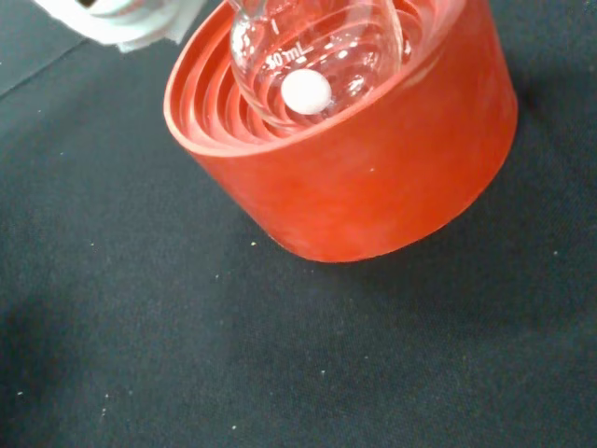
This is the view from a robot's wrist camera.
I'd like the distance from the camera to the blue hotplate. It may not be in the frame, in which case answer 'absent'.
absent
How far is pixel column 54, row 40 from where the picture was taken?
40.5 cm
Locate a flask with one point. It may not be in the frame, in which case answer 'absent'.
column 316, row 56
